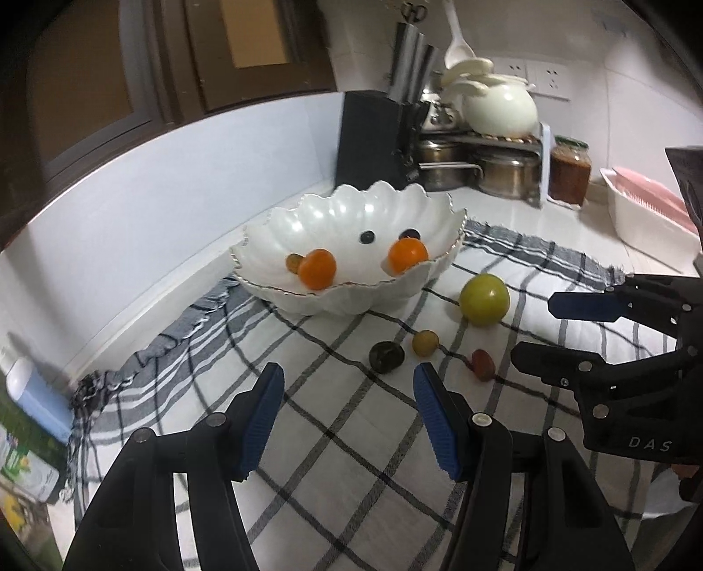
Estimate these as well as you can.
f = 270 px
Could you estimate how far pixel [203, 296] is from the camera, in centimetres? 35.3 centimetres
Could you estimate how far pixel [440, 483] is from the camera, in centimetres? 13.9 centimetres
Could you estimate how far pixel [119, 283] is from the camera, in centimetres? 26.5 centimetres
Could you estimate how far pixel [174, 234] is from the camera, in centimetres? 31.6 centimetres
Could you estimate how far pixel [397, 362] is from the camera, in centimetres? 21.3 centimetres
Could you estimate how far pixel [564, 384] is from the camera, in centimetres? 9.0 centimetres
